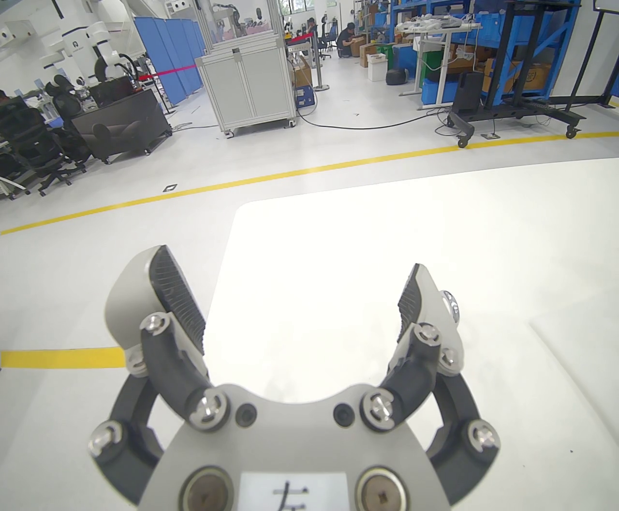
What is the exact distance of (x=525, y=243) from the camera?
0.982 ft

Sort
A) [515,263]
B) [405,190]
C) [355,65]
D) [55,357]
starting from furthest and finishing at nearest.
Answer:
[355,65] > [55,357] > [405,190] > [515,263]

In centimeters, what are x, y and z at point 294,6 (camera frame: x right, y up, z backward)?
(-17.9, 615.4, -530.8)

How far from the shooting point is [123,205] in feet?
7.001

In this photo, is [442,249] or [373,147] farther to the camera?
[373,147]

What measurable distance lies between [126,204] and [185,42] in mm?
6724

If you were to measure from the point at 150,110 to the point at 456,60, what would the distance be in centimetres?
379.1

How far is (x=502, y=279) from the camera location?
0.271 meters

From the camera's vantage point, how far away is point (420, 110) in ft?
7.992

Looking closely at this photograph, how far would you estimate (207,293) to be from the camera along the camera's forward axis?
123.4 centimetres

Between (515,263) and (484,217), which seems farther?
(484,217)

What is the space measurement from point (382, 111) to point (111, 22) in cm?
603.6

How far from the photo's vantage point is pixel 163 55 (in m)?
5.287

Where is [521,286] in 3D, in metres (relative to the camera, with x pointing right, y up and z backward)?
(0.262, -0.038, -0.260)

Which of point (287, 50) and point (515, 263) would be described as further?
point (287, 50)

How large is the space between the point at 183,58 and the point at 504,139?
25.255 feet

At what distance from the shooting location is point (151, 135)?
123.78 inches

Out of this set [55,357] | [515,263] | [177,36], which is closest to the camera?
[515,263]

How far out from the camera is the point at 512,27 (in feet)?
4.789

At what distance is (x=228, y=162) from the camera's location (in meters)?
2.358

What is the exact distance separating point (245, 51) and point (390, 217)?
114.83 inches

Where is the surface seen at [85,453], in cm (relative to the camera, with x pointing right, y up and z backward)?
(-82.6, -76.1, -78.2)

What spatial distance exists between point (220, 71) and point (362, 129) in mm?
1682
